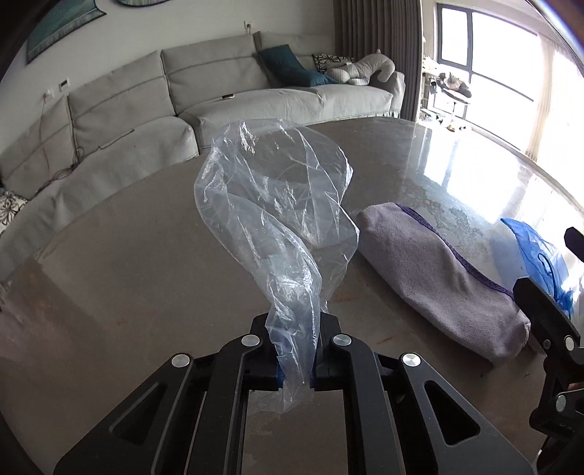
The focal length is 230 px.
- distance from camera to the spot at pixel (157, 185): 348 millimeters
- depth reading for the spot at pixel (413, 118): 1664 millimeters
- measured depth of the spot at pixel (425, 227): 199 millimeters
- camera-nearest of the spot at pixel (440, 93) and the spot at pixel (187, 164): the spot at pixel (187, 164)
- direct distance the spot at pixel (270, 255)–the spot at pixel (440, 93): 3737 millimeters
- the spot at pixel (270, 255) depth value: 103 millimeters
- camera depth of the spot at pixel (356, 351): 69 millimeters
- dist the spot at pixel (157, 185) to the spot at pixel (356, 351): 416 millimeters
